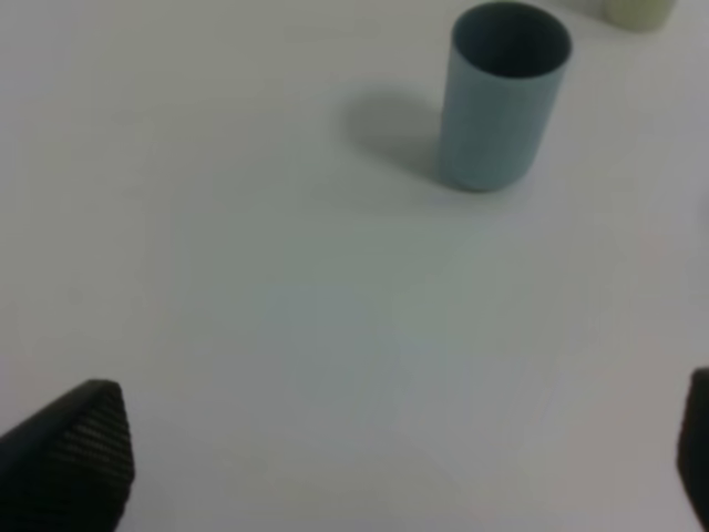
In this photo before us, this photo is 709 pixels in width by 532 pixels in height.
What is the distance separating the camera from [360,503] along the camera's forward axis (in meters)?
0.300

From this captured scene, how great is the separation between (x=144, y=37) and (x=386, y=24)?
0.187 metres

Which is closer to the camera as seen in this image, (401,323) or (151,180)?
(401,323)

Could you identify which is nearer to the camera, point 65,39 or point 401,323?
point 401,323

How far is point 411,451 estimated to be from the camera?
31.6cm

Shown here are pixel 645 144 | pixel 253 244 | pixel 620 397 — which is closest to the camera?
pixel 620 397

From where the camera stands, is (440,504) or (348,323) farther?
(348,323)

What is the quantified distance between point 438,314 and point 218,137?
198 mm

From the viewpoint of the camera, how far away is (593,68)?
1.653 feet

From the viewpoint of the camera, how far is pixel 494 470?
31.1 cm

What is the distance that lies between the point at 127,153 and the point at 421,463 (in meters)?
0.276

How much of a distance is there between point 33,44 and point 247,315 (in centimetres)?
30.9

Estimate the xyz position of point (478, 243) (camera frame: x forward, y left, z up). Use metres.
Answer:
(0.400, -0.074, 0.011)

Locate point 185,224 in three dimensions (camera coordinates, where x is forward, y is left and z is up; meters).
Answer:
(0.406, 0.101, 0.023)

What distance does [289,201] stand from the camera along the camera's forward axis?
0.419 meters

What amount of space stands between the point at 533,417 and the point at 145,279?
22.0 centimetres

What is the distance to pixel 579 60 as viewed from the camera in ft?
1.670

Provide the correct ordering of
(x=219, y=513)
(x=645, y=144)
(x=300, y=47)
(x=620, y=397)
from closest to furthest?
(x=219, y=513) < (x=620, y=397) < (x=645, y=144) < (x=300, y=47)

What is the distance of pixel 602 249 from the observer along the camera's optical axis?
0.397 metres

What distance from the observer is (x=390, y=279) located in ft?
1.249

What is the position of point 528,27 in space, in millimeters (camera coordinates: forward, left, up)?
(392, -101, 135)

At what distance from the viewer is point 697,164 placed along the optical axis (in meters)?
0.442

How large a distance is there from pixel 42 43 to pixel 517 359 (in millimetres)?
423
